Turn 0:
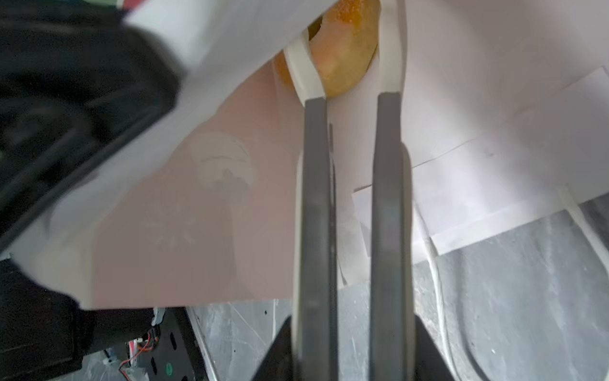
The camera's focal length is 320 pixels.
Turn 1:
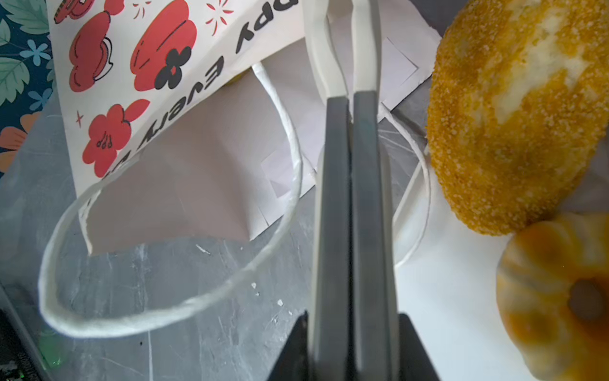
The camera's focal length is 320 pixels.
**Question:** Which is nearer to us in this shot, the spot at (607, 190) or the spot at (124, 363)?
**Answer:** the spot at (607, 190)

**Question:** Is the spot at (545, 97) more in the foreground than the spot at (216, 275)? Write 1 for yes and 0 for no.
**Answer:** 1

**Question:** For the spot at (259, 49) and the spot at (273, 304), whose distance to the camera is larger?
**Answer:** the spot at (273, 304)

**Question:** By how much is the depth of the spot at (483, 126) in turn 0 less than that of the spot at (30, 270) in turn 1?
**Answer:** 25.4 cm

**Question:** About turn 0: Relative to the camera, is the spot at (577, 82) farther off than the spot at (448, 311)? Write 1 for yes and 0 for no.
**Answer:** 0

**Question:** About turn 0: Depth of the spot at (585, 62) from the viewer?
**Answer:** 14.1 cm

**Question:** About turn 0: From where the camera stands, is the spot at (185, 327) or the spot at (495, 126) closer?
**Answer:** the spot at (495, 126)

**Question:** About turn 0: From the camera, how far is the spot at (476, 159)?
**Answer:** 17.8 cm

